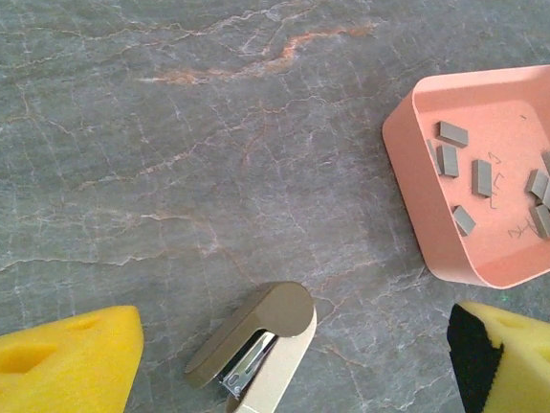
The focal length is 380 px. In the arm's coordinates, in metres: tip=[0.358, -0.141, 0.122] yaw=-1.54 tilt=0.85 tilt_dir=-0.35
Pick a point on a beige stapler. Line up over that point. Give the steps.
Beige stapler: pixel (260, 332)
Spot straight below the gripper: (212, 316)
Error right in the picture ≈ 0.020 m
Error up in the picture ≈ -0.007 m
Picture right, in the arm's axes = (cos(yaw), sin(yaw)) = (cos(-1.54), sin(-1.54)) = (0.031, -1.000)
Picture up, in the arm's axes = (-sin(yaw), cos(yaw)) = (1.000, 0.031)
Move = error right · picture right + error up · picture up = 0.020 · (0.031, -1.000) + (-0.007) · (1.000, 0.031) = (-0.006, -0.020) m
New position = tip + move = (0.358, -0.141) + (-0.006, -0.020) = (0.352, -0.161) m
Distance to move = √((-0.006)² + (-0.020)²) = 0.021 m
Already lined up (within 0.02 m)? 0.021 ≥ 0.02, so no
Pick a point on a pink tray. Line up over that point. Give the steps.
Pink tray: pixel (405, 170)
Spot straight below the gripper: (212, 316)
Error right in the picture ≈ 0.114 m
Error up in the picture ≈ 0.088 m
Picture right, in the arm's axes = (cos(yaw), sin(yaw)) = (cos(-1.54), sin(-1.54)) = (0.031, -1.000)
Picture up, in the arm's axes = (-sin(yaw), cos(yaw)) = (1.000, 0.031)
Move = error right · picture right + error up · picture up = 0.114 · (0.031, -1.000) + 0.088 · (1.000, 0.031) = (0.092, -0.111) m
New position = tip + move = (0.358, -0.141) + (0.092, -0.111) = (0.450, -0.252) m
Distance to move = √(0.092² + (-0.111)²) = 0.144 m
Already lined up (within 0.02 m)? 0.144 ≥ 0.02, so no
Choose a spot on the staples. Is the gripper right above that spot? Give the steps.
Staples: pixel (482, 177)
Spot straight below the gripper: (212, 316)
Error right in the picture ≈ 0.189 m
Error up in the picture ≈ 0.093 m
Picture right, in the arm's axes = (cos(yaw), sin(yaw)) = (cos(-1.54), sin(-1.54)) = (0.031, -1.000)
Picture up, in the arm's axes = (-sin(yaw), cos(yaw)) = (1.000, 0.031)
Move = error right · picture right + error up · picture up = 0.189 · (0.031, -1.000) + 0.093 · (1.000, 0.031) = (0.099, -0.186) m
New position = tip + move = (0.358, -0.141) + (0.099, -0.186) = (0.457, -0.327) m
Distance to move = √(0.099² + (-0.186)²) = 0.211 m
Lined up (within 0.02 m)? 0.211 ≥ 0.02, so no
